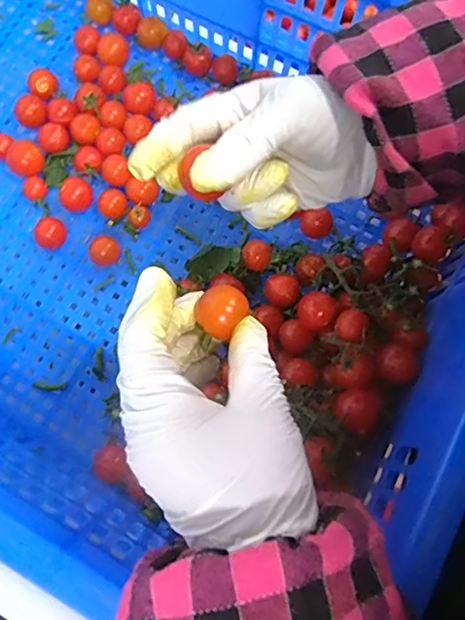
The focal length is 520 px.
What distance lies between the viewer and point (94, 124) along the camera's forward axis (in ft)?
1.457

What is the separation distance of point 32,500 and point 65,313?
0.177 meters

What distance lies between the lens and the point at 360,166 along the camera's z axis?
0.870ft

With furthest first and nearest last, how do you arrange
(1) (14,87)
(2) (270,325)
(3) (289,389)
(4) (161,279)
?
(1) (14,87), (2) (270,325), (3) (289,389), (4) (161,279)

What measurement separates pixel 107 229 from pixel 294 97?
9.44 inches

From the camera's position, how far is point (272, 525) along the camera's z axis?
19.6 centimetres

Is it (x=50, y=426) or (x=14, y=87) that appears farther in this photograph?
(x=14, y=87)

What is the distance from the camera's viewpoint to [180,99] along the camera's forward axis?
1.480ft

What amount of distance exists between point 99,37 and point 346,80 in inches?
12.62

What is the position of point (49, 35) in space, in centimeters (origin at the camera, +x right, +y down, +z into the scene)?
(-17.3, -25.9, 47.9)

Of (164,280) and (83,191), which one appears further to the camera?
(83,191)

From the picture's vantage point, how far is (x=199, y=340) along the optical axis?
0.263 meters

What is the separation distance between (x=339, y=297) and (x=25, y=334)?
0.253 m

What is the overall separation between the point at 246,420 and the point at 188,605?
0.067 m

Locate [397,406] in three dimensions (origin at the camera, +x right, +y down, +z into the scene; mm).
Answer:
(111, 65, 360)

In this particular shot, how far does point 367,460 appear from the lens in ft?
1.178

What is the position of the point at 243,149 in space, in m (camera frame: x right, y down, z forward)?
(0.005, -0.076, 0.245)

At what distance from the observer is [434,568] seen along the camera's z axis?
0.793 ft

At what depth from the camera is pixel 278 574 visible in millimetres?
176

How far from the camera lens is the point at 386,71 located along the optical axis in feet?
0.772

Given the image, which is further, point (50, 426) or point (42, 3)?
point (42, 3)

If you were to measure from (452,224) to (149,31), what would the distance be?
309mm

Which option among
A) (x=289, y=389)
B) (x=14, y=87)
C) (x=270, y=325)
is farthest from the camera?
(x=14, y=87)
